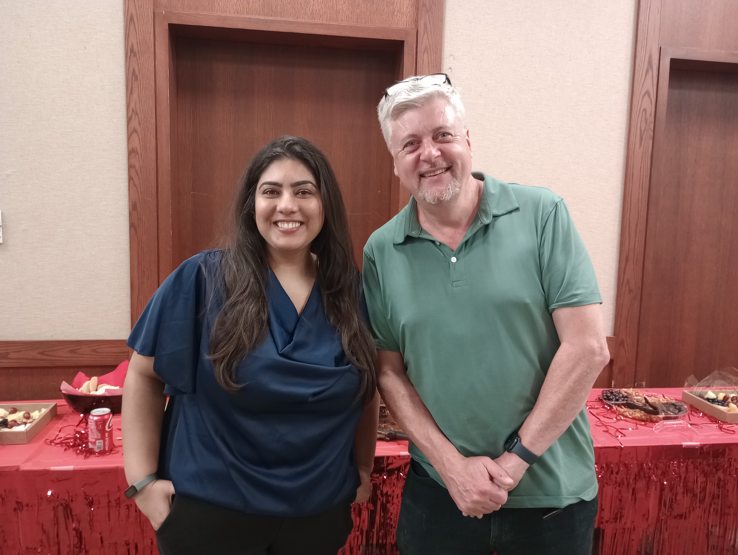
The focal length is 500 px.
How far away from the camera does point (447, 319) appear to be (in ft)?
3.62

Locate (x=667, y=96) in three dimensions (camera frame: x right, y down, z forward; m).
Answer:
(1.44, -0.87, 2.42)

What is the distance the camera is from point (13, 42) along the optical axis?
204cm

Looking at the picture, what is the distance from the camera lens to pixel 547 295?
1.09 metres

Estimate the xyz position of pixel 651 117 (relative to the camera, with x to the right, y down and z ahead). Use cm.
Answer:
(133, -75, 236)

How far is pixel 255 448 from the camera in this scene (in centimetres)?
105

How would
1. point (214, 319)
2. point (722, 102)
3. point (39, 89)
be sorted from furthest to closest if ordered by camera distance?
point (722, 102) > point (39, 89) > point (214, 319)

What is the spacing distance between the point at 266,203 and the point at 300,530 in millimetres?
716

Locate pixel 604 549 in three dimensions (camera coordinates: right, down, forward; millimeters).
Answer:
(793, 915, 1692)

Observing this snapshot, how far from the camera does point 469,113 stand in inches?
91.0

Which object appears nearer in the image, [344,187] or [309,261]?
[309,261]

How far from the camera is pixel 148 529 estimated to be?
1.53 meters

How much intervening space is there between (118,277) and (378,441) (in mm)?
1350

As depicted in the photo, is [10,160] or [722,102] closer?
[10,160]

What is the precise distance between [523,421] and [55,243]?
2.03 m

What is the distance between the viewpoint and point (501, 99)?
232 centimetres

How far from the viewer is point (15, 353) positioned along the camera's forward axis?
7.07 feet

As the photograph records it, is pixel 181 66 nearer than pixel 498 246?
No

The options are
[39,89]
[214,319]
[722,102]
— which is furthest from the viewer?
[722,102]

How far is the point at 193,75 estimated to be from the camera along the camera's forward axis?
7.56ft

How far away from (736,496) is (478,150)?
5.45ft

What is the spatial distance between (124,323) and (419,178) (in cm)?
168

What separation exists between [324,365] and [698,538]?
1.57 metres
